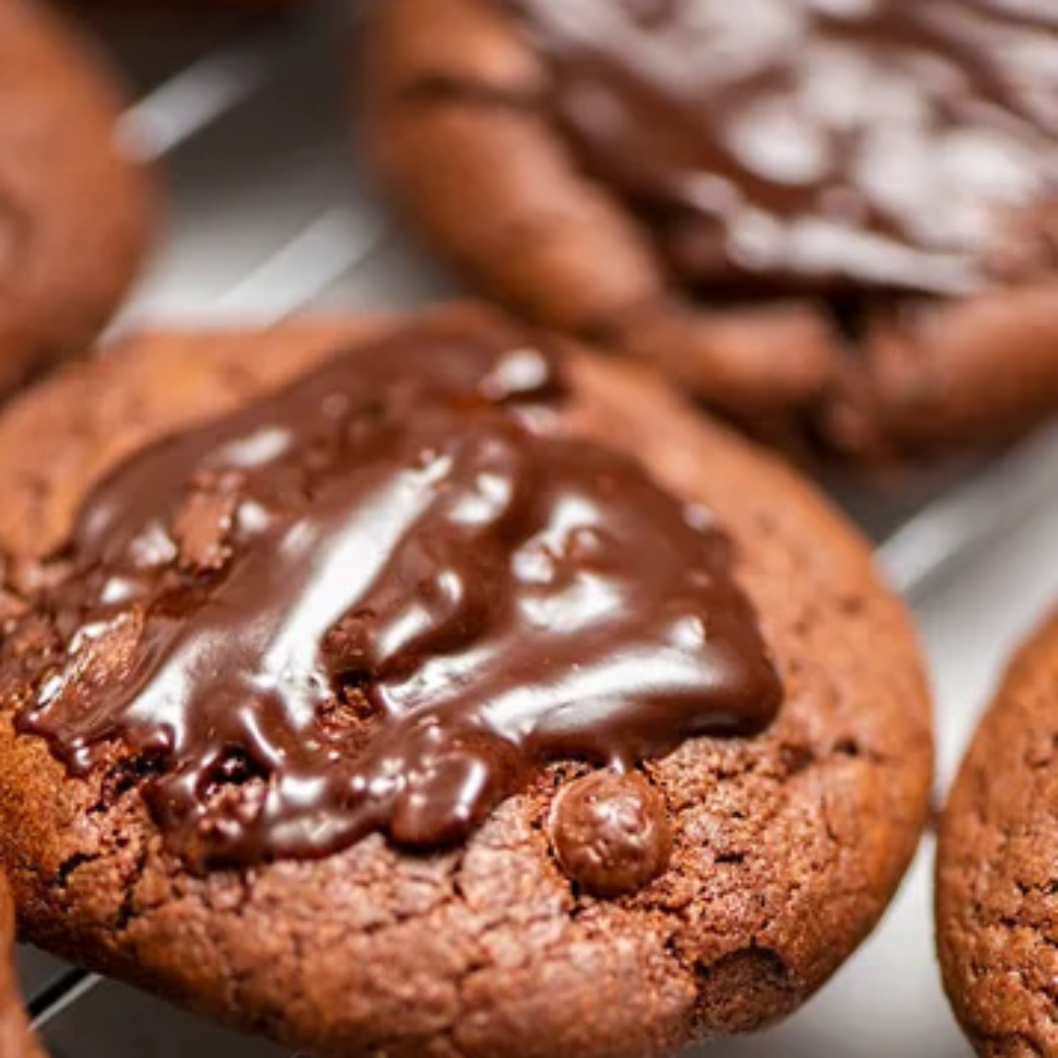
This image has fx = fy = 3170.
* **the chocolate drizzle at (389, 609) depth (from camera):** 23.1 centimetres.
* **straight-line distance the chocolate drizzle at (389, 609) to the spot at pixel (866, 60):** 8.5 centimetres.
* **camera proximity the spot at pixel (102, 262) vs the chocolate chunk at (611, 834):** The chocolate chunk at (611, 834).
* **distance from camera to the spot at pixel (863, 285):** 27.1 centimetres.
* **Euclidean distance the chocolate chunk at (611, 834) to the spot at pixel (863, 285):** 6.8 centimetres.
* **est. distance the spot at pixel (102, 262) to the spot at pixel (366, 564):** 5.8 centimetres.
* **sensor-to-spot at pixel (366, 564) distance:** 23.3 centimetres.
